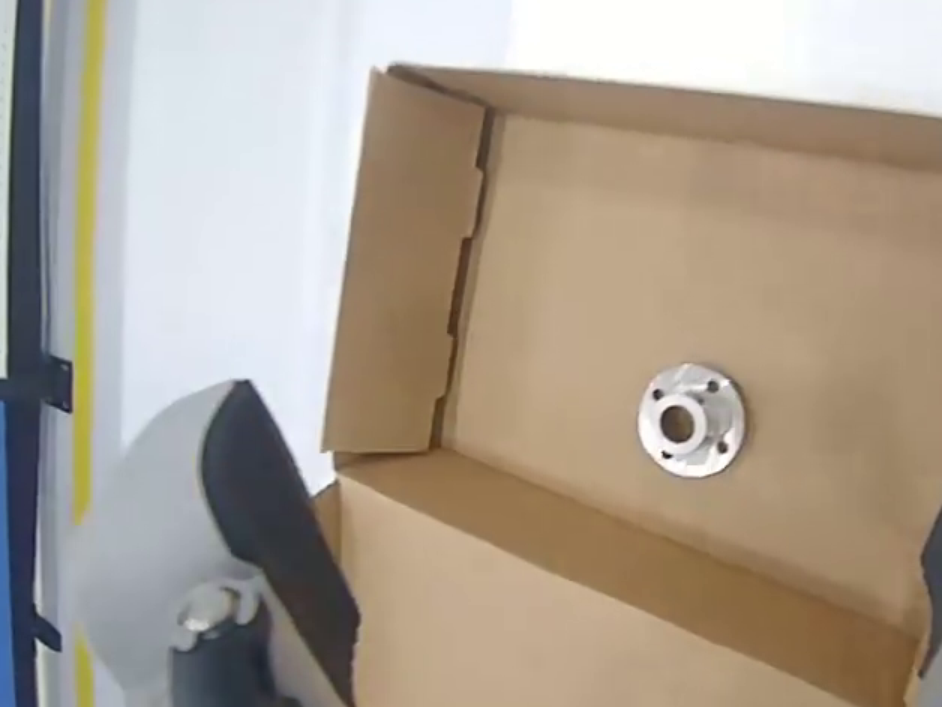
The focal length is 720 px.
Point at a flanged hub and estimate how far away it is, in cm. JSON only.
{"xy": [692, 424], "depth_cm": 33.6}
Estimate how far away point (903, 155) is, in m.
0.281
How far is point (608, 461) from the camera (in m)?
0.361
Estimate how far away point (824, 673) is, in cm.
27.0
